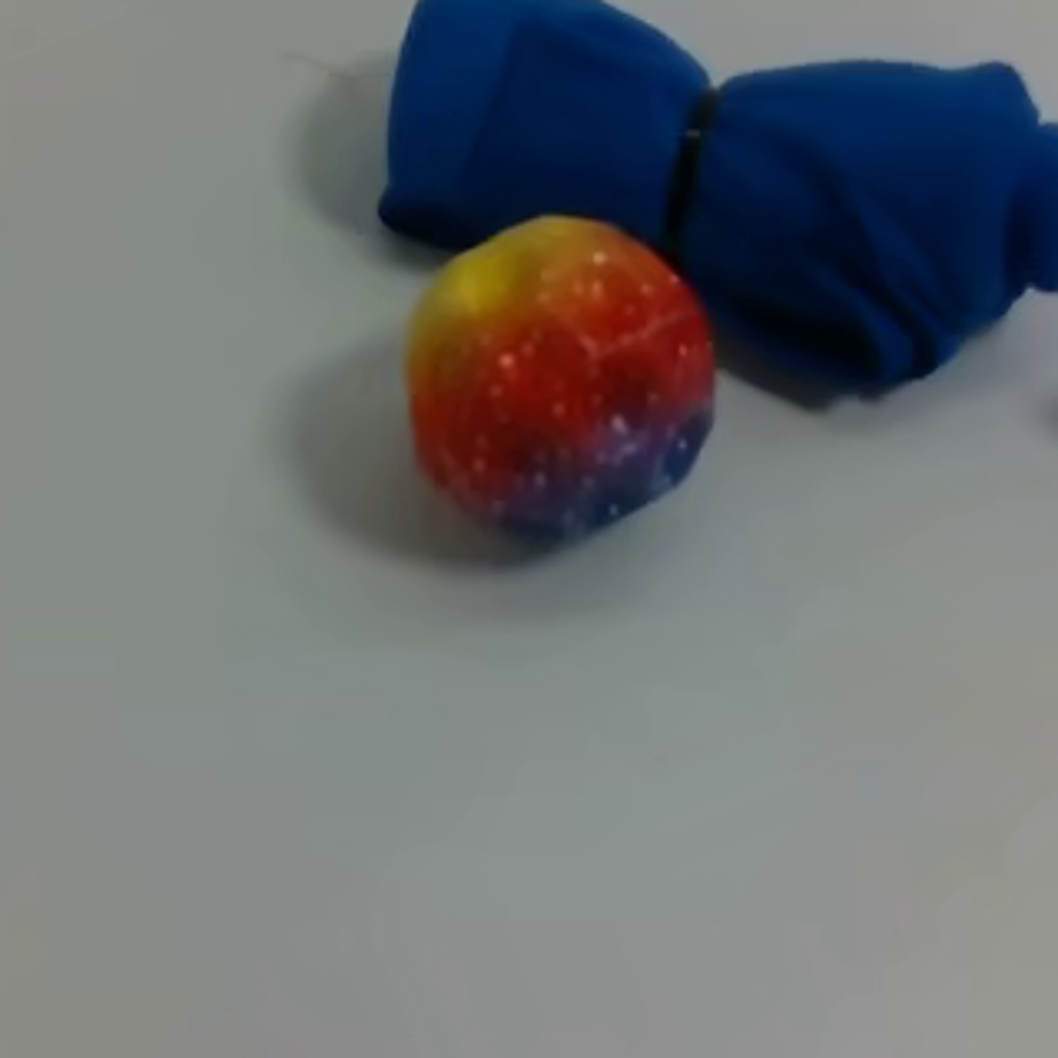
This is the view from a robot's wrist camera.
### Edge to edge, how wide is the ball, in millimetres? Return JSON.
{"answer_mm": 62}

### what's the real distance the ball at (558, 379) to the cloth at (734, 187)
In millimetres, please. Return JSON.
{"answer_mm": 77}

